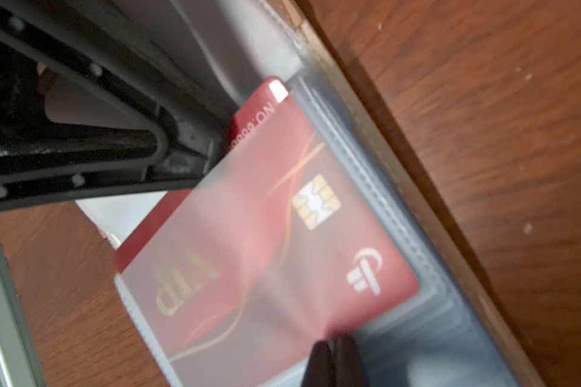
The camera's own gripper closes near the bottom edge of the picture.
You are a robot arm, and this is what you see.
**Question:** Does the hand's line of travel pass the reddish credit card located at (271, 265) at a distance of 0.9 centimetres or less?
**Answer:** No.

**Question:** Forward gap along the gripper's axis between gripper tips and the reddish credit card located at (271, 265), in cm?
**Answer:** The reddish credit card located at (271, 265) is 1.8 centimetres ahead.

